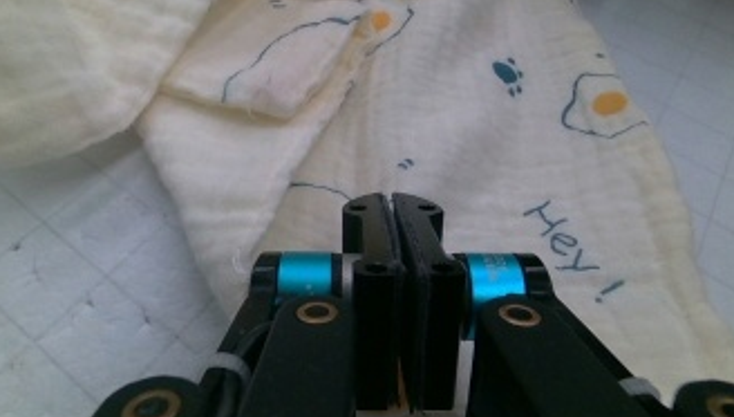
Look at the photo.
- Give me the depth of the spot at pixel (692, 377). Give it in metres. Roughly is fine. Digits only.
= 0.10
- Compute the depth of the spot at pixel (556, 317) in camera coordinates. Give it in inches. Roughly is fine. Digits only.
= 3
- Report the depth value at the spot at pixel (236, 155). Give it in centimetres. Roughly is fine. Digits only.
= 12
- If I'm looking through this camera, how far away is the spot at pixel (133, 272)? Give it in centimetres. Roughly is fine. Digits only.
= 12
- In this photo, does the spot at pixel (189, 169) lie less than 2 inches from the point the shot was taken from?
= No
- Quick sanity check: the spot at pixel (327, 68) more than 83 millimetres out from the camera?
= Yes
